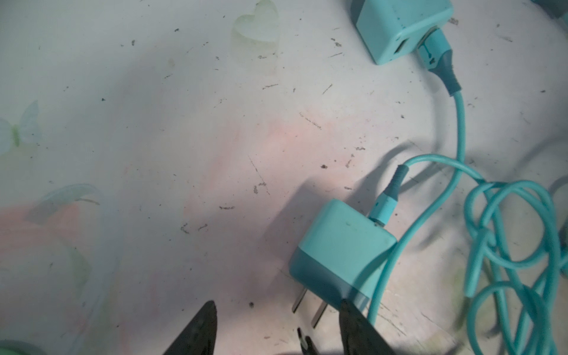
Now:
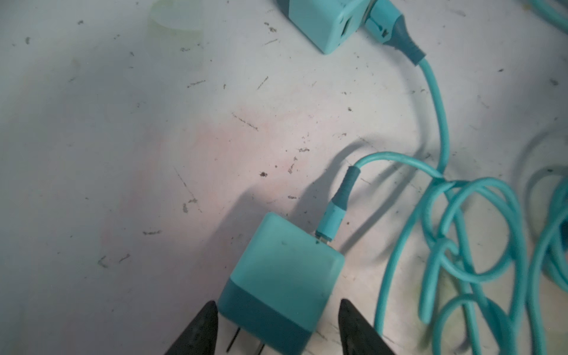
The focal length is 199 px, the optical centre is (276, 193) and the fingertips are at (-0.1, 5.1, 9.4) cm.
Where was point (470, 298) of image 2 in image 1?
[504, 284]
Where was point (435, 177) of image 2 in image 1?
[476, 179]
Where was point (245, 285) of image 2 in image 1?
[314, 254]
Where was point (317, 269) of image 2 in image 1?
[375, 247]
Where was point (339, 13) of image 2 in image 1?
[398, 32]
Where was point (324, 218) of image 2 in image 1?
[376, 207]
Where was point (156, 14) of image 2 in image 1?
[239, 26]
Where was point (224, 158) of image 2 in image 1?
[290, 151]
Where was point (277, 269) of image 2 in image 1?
[344, 242]
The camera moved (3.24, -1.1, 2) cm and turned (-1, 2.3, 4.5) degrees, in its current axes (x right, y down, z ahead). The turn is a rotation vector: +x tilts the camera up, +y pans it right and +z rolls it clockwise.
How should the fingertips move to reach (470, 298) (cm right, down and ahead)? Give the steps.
Match in image 1: (504, 284)
Lens distortion: small
With the camera's turn undone = (504, 284) rotated by (1, -2.3, -4.5) degrees = (491, 259)
Parallax in y = 259 - 298 = -39 px
Pixels from centre = 259 - 193 = 66 px
Depth = (focal length * move down - pixels from centre * move ahead) / parallax = (199 * (-1.1) - 66 * 2) / (-39) = (-218.9 - 132) / (-39) = -350.9 / (-39) = 9.0 cm
Right of the camera ~ 8.9 cm
Down from the camera ~ 4.4 cm
From the fingertips = (right, down, depth) - fingertips = (8.9, 4.4, 9.0) - (-0.1, 5.1, 9.4) = (9.0, -0.7, -0.4) cm
If I closed now, would that point be between the fingertips? no
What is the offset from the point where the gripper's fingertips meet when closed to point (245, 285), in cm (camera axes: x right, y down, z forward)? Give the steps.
Match in image 1: (314, 254)
Lens distortion: small
With the camera's turn undone = (314, 254) rotated by (1, -2.3, -4.5) degrees = (310, 247)
Parallax in x = 310 - 245 = 65 px
Pixels from centre = 310 - 276 = 34 px
Depth = (focal length * move right - pixels from centre * move ahead) / parallax = (199 * 3.24 - 34 * 2) / 65 = (644.76 - 68) / 65 = 576.76 / 65 = 8.9 cm
Right of the camera ~ -1.4 cm
Down from the camera ~ 3.8 cm
From the fingertips = (right, down, depth) - fingertips = (-1.4, 3.8, 8.9) - (-0.1, 5.1, 9.4) = (-1.3, -1.3, -0.5) cm
If I closed now, would that point be between the fingertips? maybe
